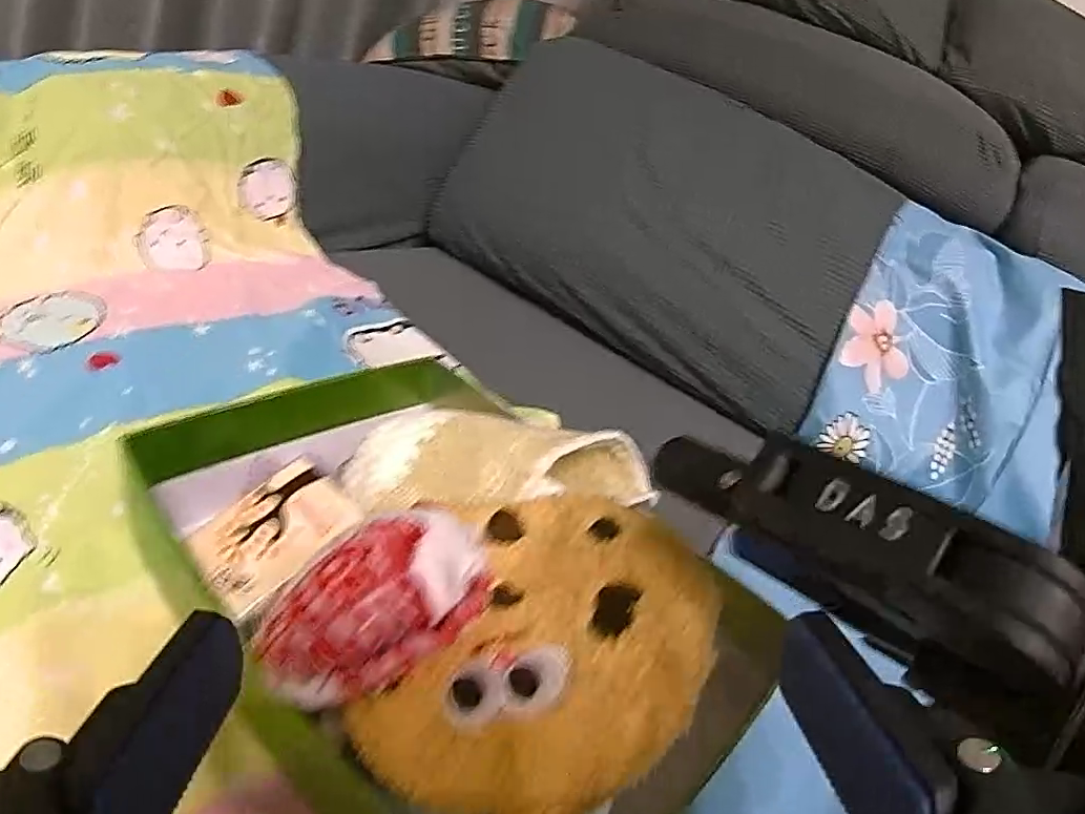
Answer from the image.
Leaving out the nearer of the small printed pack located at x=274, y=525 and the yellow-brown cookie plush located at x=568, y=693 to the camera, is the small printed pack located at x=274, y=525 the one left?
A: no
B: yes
B
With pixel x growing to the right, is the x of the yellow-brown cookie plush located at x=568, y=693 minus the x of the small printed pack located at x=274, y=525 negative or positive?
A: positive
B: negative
A
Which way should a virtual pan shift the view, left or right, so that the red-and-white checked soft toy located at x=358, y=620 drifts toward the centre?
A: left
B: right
A
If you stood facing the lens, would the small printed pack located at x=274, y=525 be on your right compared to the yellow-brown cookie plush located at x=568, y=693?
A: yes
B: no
A
